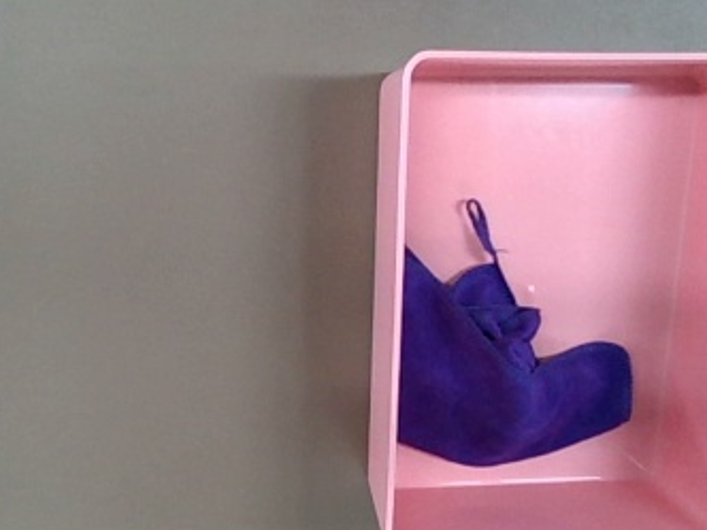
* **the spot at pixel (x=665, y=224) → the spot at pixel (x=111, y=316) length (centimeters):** 39.9
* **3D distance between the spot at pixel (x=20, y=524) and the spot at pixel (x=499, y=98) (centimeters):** 46.0
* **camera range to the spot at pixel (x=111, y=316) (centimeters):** 56.0
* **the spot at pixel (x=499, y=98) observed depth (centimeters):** 57.9
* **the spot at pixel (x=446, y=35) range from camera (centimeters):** 56.4
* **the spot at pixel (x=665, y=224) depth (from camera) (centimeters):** 62.1
